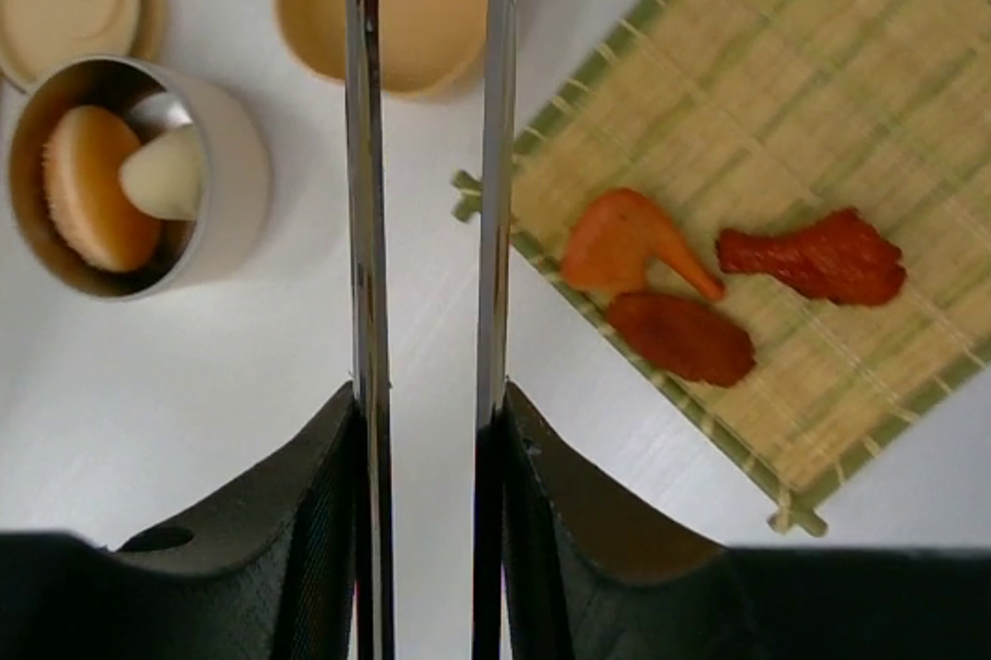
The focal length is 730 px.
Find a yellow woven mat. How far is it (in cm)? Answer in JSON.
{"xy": [821, 80], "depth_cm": 30.5}
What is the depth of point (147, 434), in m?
0.42
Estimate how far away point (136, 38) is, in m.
0.39
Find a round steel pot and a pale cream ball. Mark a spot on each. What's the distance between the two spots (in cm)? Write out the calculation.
Round steel pot: at (219, 164), depth ≈ 33.3 cm
Pale cream ball: at (167, 171), depth ≈ 33.8 cm
Gap in the image plane ≈ 2.6 cm
Depth gap = 33.8 - 33.3 = 0.5 cm
Straight-line distance = √(gap in the image plane² + depth gap²) = √(2.6² + 0.5²) = 2.6 cm
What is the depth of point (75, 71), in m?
0.34
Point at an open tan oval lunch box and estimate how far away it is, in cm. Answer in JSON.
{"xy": [392, 15], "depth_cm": 35.0}
